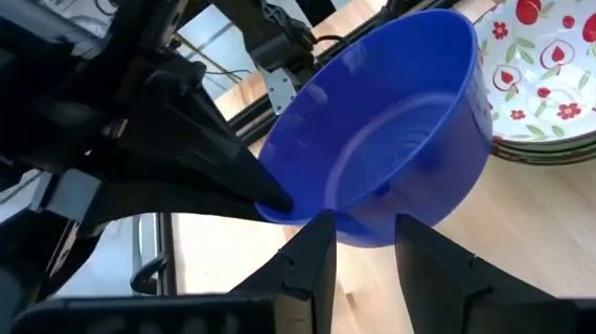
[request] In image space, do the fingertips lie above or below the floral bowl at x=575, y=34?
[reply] below
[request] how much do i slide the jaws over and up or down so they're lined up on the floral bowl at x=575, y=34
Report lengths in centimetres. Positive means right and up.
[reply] [14.9, 6.3]
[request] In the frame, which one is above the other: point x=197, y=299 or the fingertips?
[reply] the fingertips
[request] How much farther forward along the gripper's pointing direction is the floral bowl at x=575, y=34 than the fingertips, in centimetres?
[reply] 14.5
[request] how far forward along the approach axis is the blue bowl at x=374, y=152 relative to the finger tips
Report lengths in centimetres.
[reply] 8.6
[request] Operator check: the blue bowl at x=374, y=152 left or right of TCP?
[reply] right
